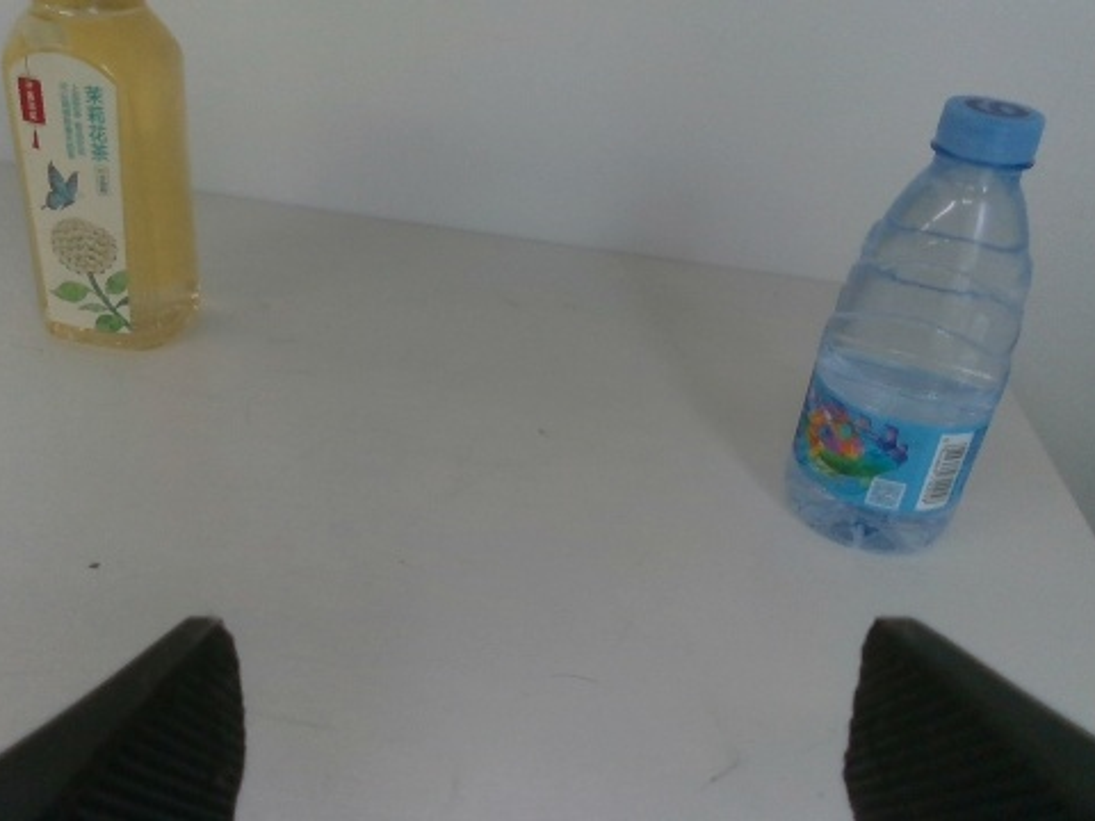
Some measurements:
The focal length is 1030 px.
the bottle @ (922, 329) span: 6.5 inches
